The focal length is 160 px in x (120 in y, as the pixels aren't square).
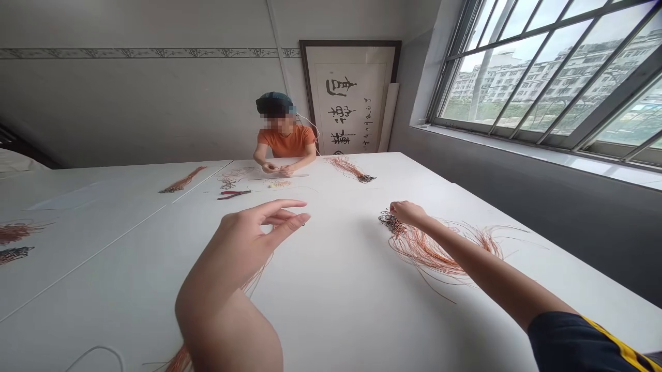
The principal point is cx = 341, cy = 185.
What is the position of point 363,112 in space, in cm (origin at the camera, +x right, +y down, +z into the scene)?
(23.9, -104.1, 175.2)

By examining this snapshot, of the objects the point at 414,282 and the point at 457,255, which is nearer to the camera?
the point at 457,255

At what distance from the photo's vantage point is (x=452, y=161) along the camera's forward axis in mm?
1313

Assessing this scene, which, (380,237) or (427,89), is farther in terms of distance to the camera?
(427,89)

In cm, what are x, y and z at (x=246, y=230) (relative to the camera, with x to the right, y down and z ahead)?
(-9.0, 5.7, 15.4)

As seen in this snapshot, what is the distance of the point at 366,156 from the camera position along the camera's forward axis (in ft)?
3.81

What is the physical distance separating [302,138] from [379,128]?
1.17m

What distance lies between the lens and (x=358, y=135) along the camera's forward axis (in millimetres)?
1956

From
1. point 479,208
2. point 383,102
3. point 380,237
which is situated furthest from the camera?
point 383,102

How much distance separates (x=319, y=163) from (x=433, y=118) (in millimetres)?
1181

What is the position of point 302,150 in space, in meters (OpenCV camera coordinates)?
(-0.260, -0.317, 1.104)

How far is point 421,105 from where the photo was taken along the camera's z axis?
4.515 feet

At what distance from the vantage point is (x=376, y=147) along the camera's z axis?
6.882 feet

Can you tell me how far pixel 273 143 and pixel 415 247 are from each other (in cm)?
111.5

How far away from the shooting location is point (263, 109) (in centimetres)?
87.3

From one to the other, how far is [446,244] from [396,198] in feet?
1.11

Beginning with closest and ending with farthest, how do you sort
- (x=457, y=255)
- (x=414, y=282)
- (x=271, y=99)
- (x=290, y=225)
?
(x=290, y=225) → (x=457, y=255) → (x=414, y=282) → (x=271, y=99)

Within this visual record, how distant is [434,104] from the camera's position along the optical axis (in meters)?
1.36

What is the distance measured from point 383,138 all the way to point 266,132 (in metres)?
1.41

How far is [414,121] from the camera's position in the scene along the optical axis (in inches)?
57.04

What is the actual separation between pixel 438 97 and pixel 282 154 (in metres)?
1.35

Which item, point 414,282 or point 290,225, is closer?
point 290,225

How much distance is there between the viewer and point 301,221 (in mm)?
194
